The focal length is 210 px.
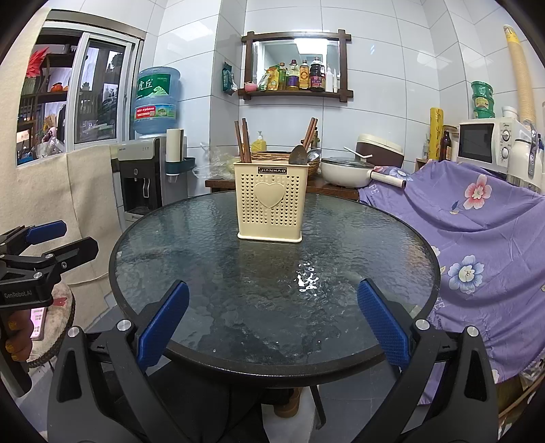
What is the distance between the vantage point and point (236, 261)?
14.08 inches

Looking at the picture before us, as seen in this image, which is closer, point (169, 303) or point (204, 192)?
point (169, 303)

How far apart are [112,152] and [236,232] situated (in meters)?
1.013

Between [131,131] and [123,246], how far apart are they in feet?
3.408

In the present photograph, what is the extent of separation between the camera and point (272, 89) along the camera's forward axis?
1184 mm

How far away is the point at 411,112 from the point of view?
42.40 inches

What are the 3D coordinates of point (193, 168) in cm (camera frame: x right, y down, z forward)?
(-43.4, -28.3, 108.1)

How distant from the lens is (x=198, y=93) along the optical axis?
0.992m

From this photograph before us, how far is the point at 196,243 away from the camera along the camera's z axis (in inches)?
16.27

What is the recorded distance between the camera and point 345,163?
0.934 metres

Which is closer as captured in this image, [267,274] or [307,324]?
[307,324]

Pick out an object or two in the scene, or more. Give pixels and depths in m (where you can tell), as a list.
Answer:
- dark spoon [299, 153]: 0.402 m
- pan [347, 170]: 0.913 m
- cream perforated utensil holder [270, 202]: 0.402 m
- round glass table [374, 245]
- purple floral cloth [477, 232]

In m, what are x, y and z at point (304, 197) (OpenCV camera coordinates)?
(0.060, -0.042, 0.393)

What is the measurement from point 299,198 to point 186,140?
995 millimetres

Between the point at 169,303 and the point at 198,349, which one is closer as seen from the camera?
the point at 169,303

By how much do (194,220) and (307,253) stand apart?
31.5cm

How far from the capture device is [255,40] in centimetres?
112.5

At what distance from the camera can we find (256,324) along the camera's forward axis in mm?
226
